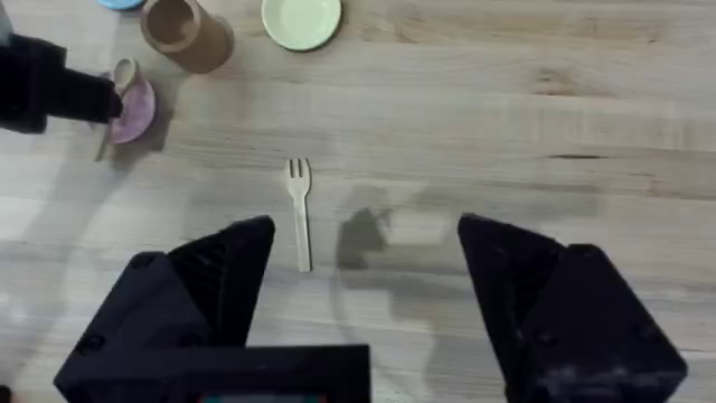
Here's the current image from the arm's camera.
At what distance from the camera does point <344, 226> appear?
Answer:
40.4 centimeters
How far is the fork at pixel <298, 211> from where the picture was taken?
Answer:
40.4 centimeters
Looking at this photo, what's the depth of point <24, 236>?
Answer:
43.2 centimeters
What's the z-distance of point <344, 199> from the camera?
Answer:
40.5 centimeters
